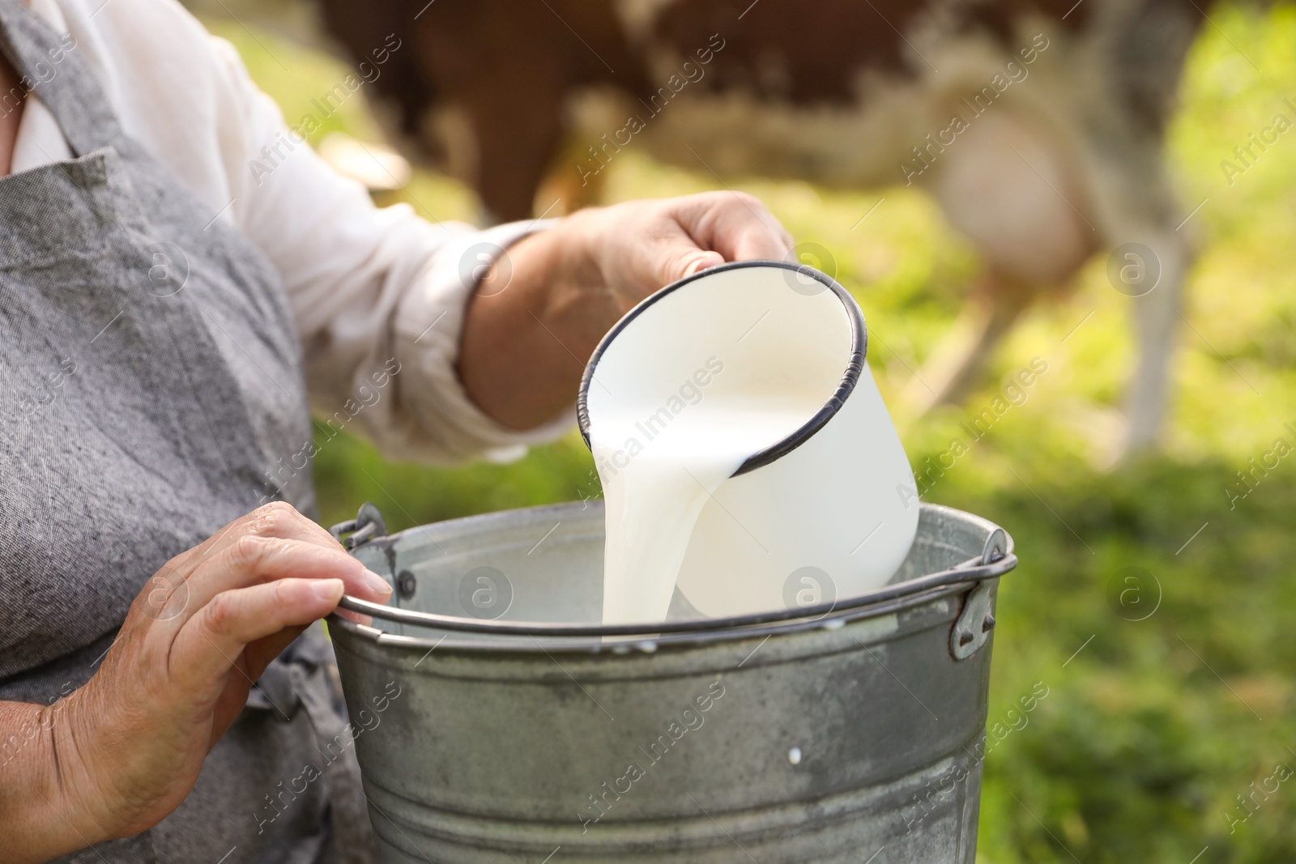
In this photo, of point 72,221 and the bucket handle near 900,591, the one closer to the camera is the bucket handle near 900,591.
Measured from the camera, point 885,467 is 89.3cm away.
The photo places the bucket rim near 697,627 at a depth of 75.3cm.
